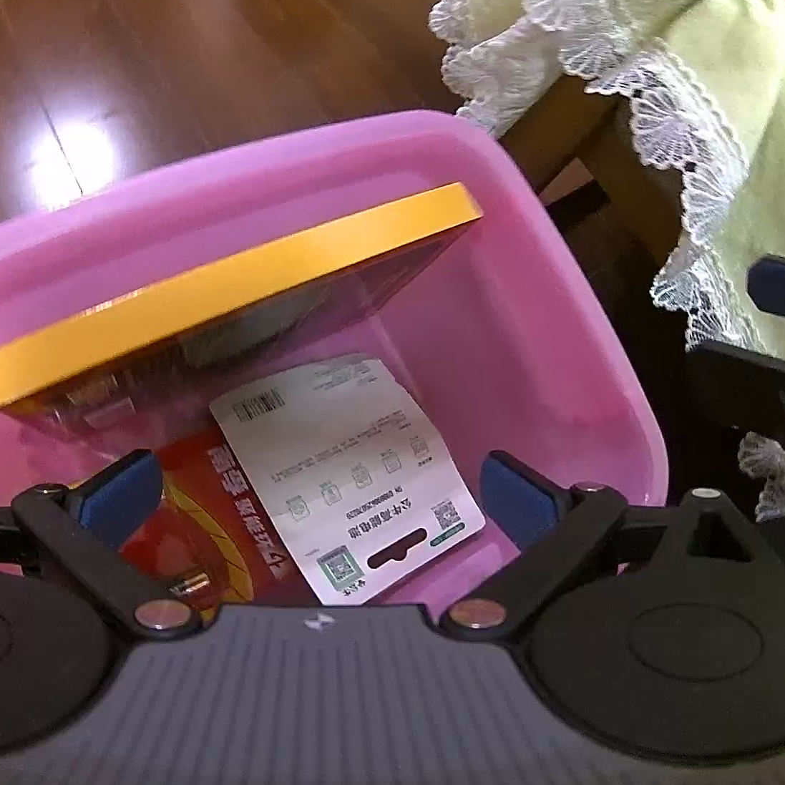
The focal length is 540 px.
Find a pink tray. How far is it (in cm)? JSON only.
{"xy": [501, 338], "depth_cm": 21.5}
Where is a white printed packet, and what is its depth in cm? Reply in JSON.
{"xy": [358, 484], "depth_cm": 21.8}
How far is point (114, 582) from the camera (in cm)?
6.7
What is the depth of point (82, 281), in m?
0.152
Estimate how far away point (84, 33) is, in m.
0.575
